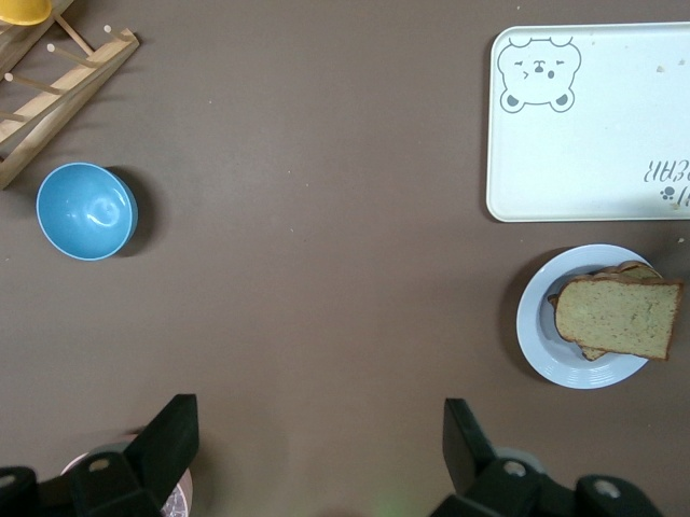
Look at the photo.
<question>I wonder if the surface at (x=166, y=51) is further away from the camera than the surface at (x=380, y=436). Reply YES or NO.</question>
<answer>NO</answer>
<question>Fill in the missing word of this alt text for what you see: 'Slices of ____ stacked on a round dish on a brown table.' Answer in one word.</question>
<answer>Bread</answer>
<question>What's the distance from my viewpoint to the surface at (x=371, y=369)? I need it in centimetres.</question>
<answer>66.0 centimeters</answer>
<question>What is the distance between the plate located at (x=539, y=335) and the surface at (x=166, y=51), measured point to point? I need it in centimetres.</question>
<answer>68.2 centimeters</answer>
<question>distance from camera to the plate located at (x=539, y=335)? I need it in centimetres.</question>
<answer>62.3 centimeters</answer>
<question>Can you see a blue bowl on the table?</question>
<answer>Yes, on the left side.</answer>
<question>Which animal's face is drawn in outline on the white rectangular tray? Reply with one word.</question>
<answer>Bear</answer>
